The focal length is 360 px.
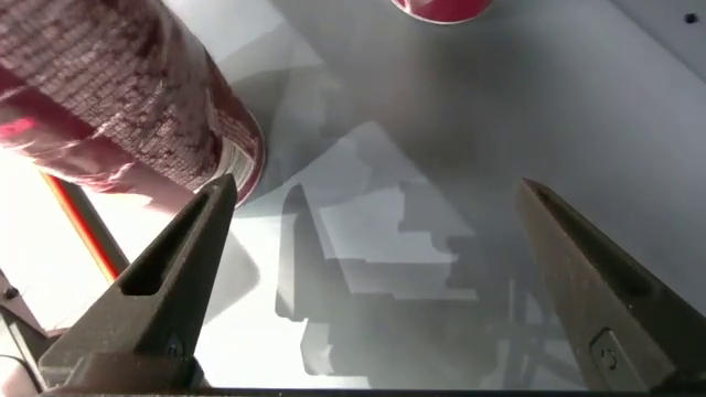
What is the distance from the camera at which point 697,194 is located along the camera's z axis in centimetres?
18.9

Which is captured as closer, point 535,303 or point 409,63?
point 535,303

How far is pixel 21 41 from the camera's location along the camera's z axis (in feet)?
0.213

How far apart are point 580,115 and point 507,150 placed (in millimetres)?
48

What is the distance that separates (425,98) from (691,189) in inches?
5.85

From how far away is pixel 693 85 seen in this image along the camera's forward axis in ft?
0.663

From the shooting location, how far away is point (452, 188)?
7.58 inches

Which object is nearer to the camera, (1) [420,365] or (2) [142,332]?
(2) [142,332]

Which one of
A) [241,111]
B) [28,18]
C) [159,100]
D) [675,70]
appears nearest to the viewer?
[28,18]

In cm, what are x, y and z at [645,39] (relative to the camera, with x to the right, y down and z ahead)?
(17.3, -9.4, 21.0)

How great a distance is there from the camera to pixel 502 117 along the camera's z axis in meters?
0.201

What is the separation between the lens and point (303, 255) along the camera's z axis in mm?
186

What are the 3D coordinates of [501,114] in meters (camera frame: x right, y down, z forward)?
(0.084, -0.047, 0.202)

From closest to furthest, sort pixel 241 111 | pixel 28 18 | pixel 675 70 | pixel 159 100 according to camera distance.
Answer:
pixel 28 18
pixel 159 100
pixel 241 111
pixel 675 70

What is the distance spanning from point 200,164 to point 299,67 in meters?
0.100

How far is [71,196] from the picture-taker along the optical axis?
18.2 centimetres

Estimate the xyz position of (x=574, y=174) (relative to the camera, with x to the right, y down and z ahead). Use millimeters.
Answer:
(120, -13, 193)

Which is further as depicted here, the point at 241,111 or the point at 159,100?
the point at 241,111

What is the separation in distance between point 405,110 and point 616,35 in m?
0.135

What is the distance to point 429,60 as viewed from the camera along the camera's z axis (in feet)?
0.691

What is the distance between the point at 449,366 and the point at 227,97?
0.161m

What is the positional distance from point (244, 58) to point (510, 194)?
0.169 metres

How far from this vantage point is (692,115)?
7.82 inches
